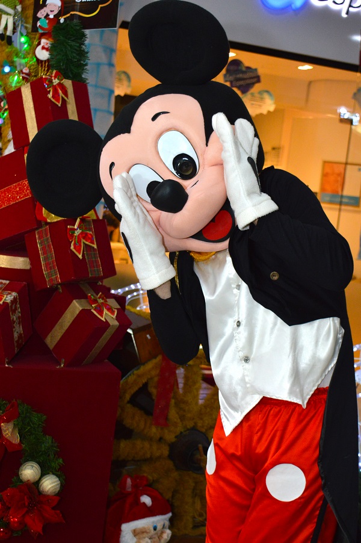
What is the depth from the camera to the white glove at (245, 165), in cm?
207.0
